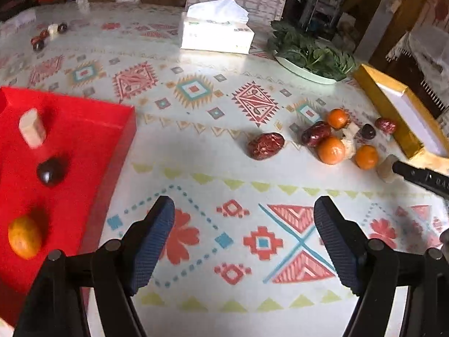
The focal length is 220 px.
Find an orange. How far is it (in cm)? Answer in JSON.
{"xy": [332, 149], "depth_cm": 25.3}
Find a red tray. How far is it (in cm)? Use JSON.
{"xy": [91, 132], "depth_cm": 20.0}
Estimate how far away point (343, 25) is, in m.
3.017
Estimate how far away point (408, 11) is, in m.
1.799
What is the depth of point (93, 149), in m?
0.188
